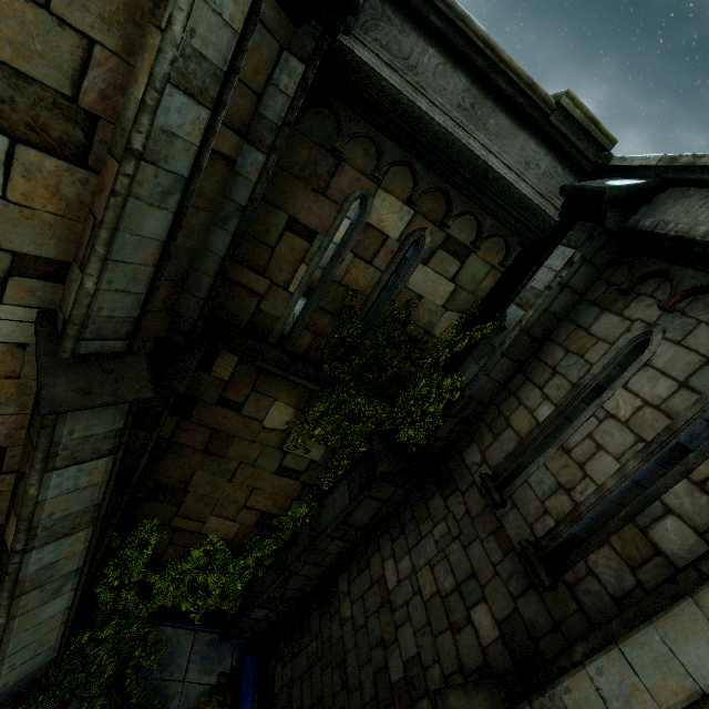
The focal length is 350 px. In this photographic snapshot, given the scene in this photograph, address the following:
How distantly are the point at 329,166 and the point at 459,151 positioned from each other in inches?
61.5

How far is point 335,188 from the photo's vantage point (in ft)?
14.8

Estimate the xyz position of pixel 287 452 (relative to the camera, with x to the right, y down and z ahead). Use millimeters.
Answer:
(-1164, 1703, 6156)

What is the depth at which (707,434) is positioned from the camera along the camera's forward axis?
3.14 m

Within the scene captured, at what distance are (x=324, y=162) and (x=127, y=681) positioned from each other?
8.42 meters

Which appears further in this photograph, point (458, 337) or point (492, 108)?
point (458, 337)

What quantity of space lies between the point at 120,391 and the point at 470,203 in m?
4.81

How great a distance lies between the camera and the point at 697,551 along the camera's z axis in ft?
8.89

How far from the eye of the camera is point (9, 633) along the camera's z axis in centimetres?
445

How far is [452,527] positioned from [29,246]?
5.51m

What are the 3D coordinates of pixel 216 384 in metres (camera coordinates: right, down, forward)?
(-2.12, 0.47, 5.44)

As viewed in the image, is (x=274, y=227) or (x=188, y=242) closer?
(x=188, y=242)

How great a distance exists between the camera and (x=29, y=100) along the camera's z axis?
2471 mm

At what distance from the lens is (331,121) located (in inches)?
164

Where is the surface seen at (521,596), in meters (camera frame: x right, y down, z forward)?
(1.73, 2.52, 3.69)

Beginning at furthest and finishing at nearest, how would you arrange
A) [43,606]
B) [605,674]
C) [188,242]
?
[43,606] > [188,242] > [605,674]

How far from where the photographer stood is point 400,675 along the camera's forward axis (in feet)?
14.4

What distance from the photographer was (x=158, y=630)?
6598 mm

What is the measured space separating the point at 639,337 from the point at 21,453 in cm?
686

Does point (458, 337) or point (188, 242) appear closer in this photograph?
point (188, 242)

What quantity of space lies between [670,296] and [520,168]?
2317 millimetres

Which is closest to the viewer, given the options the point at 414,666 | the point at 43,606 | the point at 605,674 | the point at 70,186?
the point at 605,674

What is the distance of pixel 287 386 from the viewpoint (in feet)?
18.6
